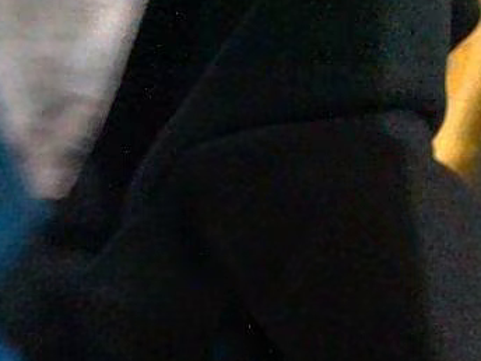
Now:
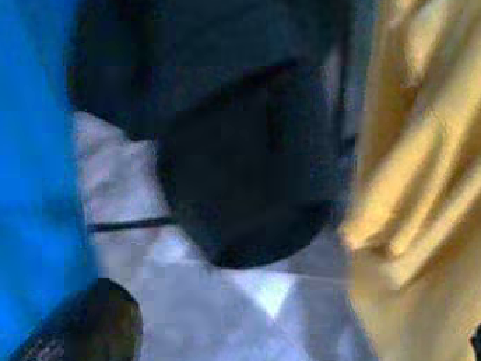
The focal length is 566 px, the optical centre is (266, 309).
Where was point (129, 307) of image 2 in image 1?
on the gripper
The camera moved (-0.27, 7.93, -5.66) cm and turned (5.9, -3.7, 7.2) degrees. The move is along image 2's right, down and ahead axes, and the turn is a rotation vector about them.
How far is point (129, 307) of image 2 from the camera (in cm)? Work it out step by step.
Match in image 1: it moves with the camera, so can't triangulate
Depth by eye ≈ 9.6 cm
